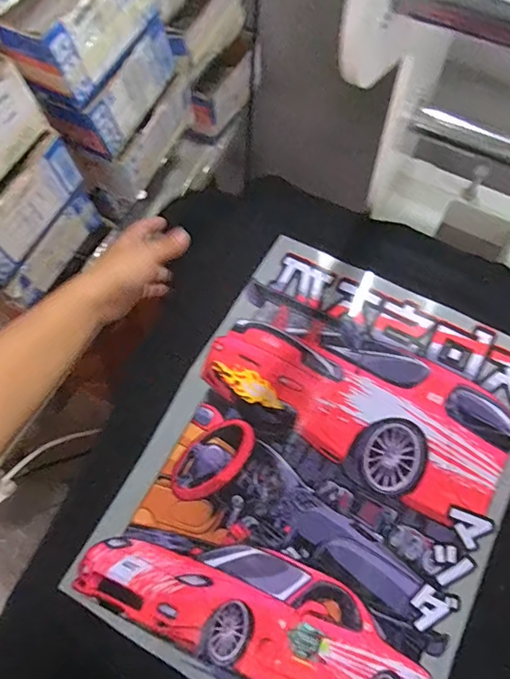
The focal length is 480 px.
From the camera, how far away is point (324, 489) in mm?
444

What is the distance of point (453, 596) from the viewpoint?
407mm

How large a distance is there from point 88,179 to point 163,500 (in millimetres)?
402

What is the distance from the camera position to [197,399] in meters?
0.481

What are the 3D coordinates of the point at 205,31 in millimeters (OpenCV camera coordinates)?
(-66, -413, 640)

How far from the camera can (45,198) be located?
49.6 cm

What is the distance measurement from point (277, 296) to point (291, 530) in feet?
0.770

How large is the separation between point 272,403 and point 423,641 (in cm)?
23.7

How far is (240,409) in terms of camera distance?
1.561 ft

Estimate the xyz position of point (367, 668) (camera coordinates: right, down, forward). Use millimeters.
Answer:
(93, 272, 395)

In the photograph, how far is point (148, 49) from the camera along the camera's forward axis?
53.5cm

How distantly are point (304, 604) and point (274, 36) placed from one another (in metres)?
0.720

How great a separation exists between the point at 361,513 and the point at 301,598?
9.0 centimetres

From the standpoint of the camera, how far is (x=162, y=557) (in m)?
0.436

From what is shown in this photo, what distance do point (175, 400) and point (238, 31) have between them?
566 mm

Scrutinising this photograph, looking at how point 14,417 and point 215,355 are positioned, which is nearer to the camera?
point 14,417

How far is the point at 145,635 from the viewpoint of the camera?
1.364 ft

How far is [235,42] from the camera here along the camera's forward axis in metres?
0.716

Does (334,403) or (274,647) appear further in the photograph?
(334,403)

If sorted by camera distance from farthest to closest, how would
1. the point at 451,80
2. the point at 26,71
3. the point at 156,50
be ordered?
the point at 451,80 → the point at 156,50 → the point at 26,71

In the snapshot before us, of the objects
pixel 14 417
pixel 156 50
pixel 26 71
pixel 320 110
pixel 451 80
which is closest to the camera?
pixel 14 417

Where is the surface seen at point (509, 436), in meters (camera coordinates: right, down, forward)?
(0.239, 0.091, 0.449)

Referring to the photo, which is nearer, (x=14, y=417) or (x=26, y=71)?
(x=14, y=417)
